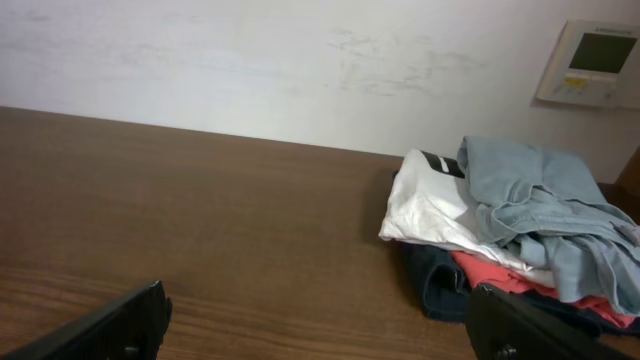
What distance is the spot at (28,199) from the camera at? 394 mm.
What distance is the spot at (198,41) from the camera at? 556 mm.
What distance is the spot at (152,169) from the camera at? 487 mm.
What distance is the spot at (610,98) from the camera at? 539 mm.
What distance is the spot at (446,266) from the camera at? 294 mm.
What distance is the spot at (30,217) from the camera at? 366 mm.
